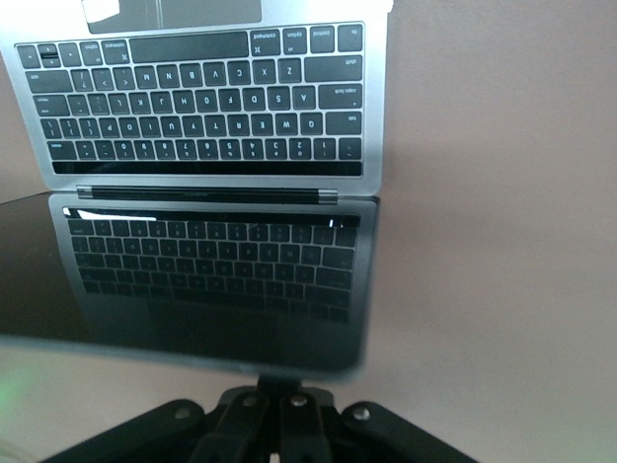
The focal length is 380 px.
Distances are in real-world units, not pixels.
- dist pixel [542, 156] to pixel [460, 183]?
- roughly 0.057 m
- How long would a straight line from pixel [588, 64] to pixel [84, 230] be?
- I get 0.353 m.
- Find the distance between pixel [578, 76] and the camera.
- Roughly 0.243 m.
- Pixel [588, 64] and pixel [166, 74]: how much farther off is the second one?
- I'd say 0.049 m.
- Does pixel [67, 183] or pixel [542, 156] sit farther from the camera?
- It's pixel [67, 183].
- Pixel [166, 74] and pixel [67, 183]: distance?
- The distance is about 0.144 m.
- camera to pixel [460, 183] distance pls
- Roughly 0.283 m.
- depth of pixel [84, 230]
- It's roughly 0.267 m from the lens.
